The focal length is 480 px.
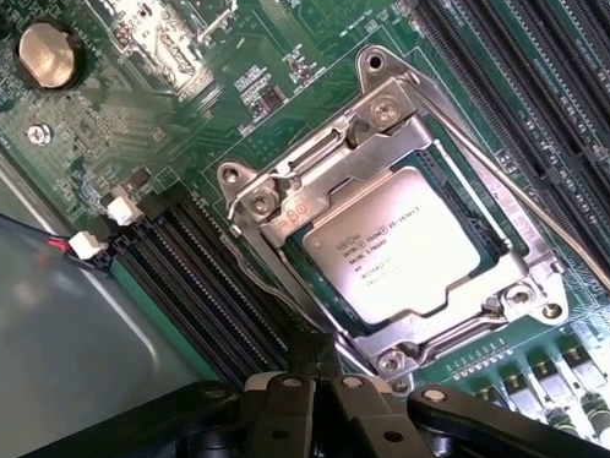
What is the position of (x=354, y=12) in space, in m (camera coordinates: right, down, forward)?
(0.014, -0.061, 0.135)

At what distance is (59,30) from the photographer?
0.144m

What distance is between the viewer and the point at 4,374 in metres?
0.126

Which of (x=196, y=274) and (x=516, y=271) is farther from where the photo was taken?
(x=196, y=274)

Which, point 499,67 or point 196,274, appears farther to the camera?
point 196,274

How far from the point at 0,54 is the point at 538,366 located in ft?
0.682

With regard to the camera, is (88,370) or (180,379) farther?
(180,379)

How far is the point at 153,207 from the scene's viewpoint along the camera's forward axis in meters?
0.145

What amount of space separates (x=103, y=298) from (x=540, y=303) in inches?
5.78

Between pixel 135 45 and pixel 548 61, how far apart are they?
12.0 cm

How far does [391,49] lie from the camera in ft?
0.449

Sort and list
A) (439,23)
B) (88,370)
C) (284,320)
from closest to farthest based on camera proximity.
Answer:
(439,23) < (88,370) < (284,320)

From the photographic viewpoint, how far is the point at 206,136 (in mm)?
154

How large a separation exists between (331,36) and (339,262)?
2.67 inches

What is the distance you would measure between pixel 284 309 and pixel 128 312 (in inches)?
2.33

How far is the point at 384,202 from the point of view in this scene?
0.145 meters

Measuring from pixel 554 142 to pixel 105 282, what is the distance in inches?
6.03

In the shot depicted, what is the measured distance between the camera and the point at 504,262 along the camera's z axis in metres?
0.146

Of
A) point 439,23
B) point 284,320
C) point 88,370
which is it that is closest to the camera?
point 439,23

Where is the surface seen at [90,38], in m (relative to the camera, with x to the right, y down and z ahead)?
(-0.069, -0.061, 0.148)

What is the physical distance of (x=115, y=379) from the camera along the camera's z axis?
0.516ft

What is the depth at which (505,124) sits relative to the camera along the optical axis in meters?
0.137

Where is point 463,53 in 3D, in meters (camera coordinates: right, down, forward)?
(0.043, -0.048, 0.132)
